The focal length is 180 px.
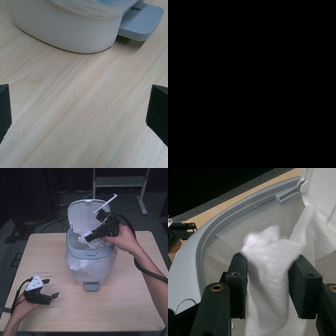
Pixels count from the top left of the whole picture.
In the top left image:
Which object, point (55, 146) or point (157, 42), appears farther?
point (157, 42)

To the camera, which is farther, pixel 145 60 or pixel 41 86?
pixel 145 60

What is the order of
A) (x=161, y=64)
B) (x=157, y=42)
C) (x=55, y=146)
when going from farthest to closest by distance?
(x=157, y=42) → (x=161, y=64) → (x=55, y=146)

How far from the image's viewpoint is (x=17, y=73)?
0.199 m

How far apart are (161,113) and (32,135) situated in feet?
0.365

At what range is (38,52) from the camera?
22.2cm

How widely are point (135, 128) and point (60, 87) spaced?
85 millimetres

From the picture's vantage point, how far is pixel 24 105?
0.174 metres

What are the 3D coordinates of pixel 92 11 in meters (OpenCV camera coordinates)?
(0.008, -0.068, 0.167)

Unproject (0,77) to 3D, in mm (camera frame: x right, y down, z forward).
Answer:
(-96, -7, 193)

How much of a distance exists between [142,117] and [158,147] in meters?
0.029

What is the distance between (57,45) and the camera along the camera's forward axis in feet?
0.721

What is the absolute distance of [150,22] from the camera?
222 mm

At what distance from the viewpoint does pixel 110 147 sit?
0.155 m

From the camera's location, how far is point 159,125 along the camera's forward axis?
0.313 ft

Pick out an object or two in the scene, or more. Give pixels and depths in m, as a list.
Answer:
- grey foot pedal (141, 21): 0.222 m

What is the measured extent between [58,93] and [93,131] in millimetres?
54

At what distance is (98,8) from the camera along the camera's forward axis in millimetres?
163
